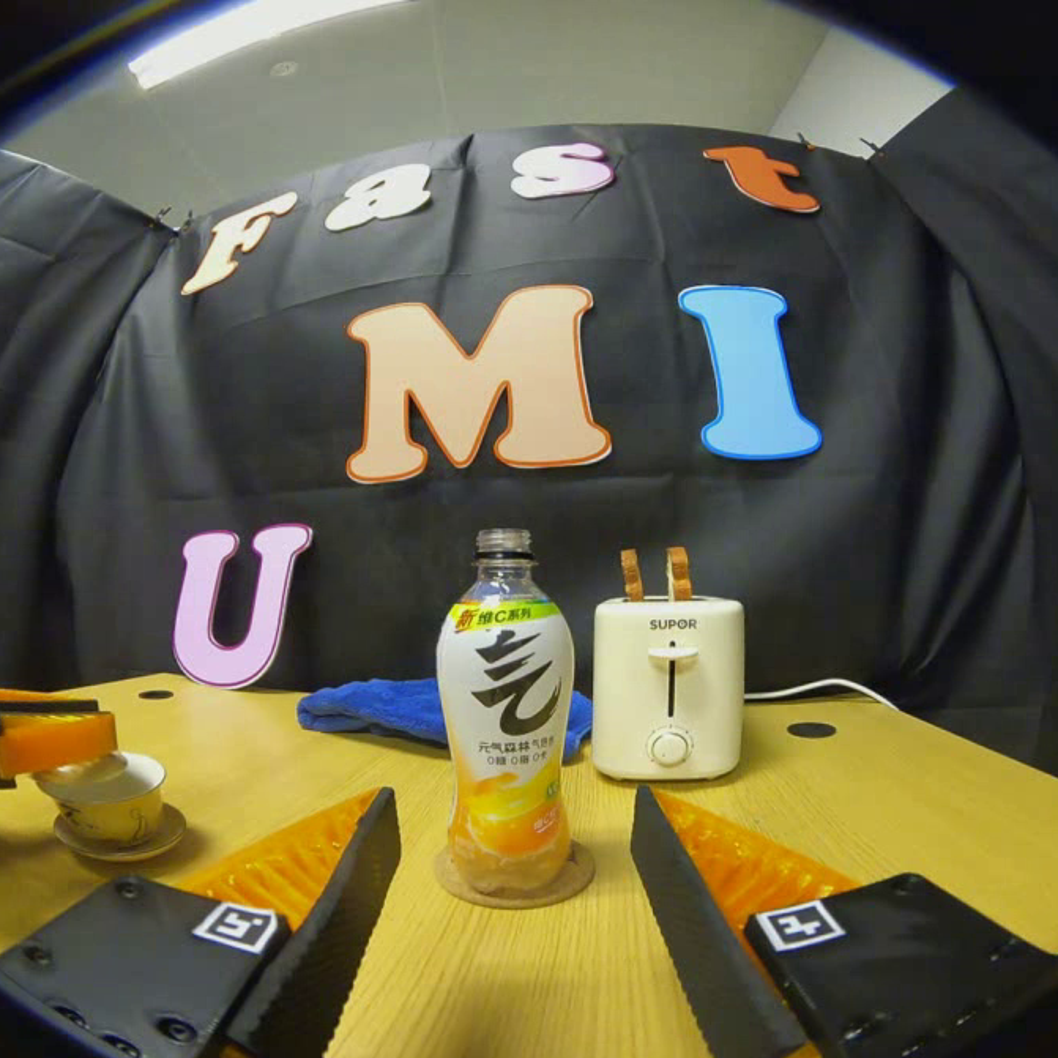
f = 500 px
1. What depth does the camera see the bottle at pixel 503,640 at?
That's 21.3 cm.
2. Could you tell me the width of the bottle at pixel 503,640?
Close to 5.8 cm.
3. From where this photo was taken, how far away is the round coaster at pixel 574,877?
It's 24.9 cm away.
4. What distance separates the bottle at pixel 503,640 from the blue cloth at pixel 385,707?
They're about 32.6 cm apart.
